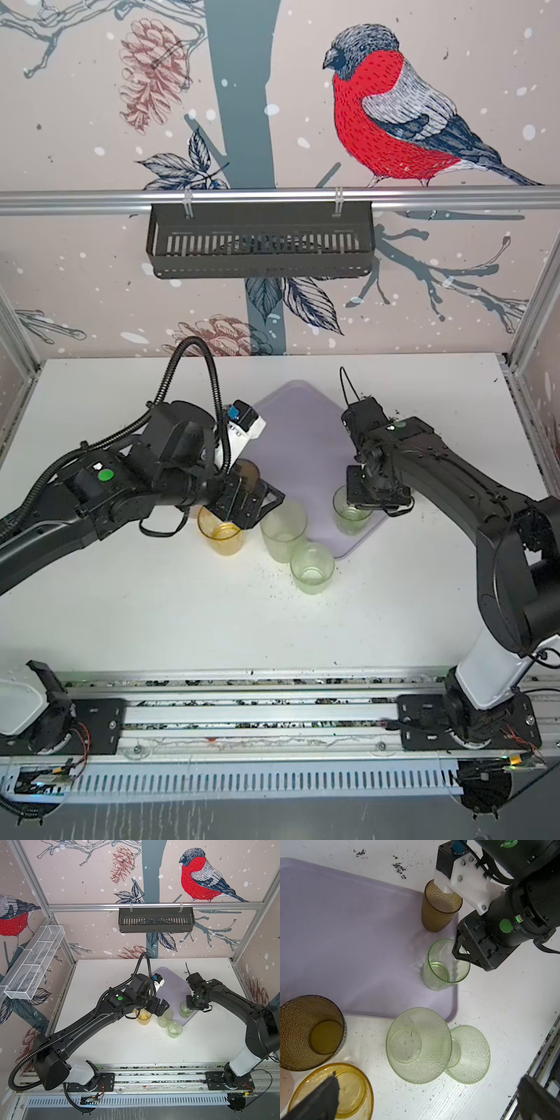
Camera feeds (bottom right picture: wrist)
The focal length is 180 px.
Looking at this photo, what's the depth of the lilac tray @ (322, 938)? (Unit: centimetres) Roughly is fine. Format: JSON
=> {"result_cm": 34}
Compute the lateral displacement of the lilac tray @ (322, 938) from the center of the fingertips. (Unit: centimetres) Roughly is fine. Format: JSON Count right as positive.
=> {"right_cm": -19}
